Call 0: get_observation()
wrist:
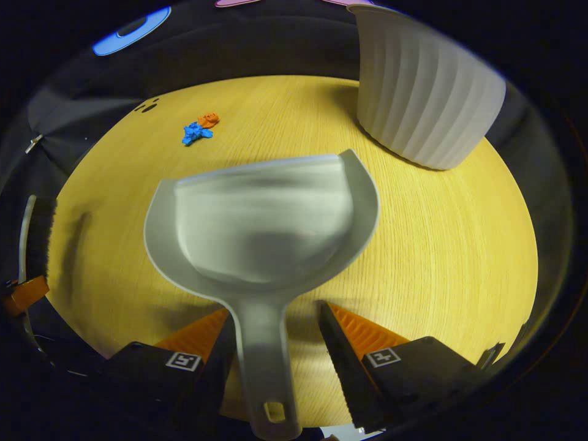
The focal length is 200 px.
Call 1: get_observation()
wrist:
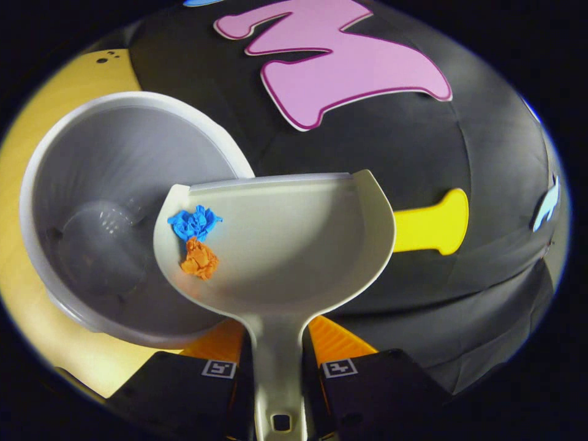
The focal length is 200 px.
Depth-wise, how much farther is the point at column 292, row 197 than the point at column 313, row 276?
2.4 cm
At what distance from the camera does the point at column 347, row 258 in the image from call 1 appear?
16.7 cm
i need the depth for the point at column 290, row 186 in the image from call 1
18.5 cm
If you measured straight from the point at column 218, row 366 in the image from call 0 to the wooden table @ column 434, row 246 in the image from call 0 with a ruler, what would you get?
20.3 cm
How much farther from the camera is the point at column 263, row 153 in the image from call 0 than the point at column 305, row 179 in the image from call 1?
2.8 cm
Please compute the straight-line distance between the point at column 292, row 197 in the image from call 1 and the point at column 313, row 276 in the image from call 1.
8.3 cm
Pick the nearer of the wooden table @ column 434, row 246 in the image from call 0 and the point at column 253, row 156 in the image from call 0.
the wooden table @ column 434, row 246 in the image from call 0
